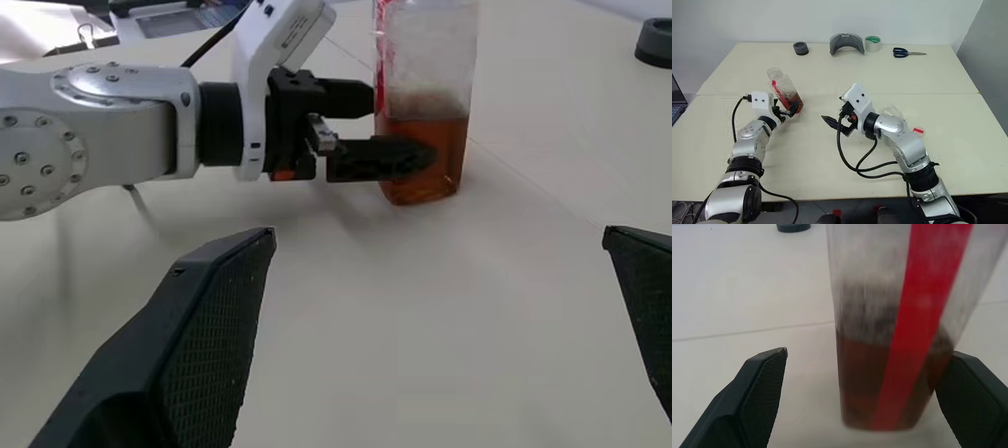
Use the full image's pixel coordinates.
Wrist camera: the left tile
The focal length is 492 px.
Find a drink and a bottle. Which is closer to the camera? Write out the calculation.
Drink: pixel (446, 153), depth: about 31.1 cm
Bottle: pixel (423, 86), depth: about 27.9 cm
Comparison: 27.9 < 31.1
Answer: bottle
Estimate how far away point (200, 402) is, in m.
0.067
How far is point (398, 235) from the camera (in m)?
0.306
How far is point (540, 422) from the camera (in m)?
0.210
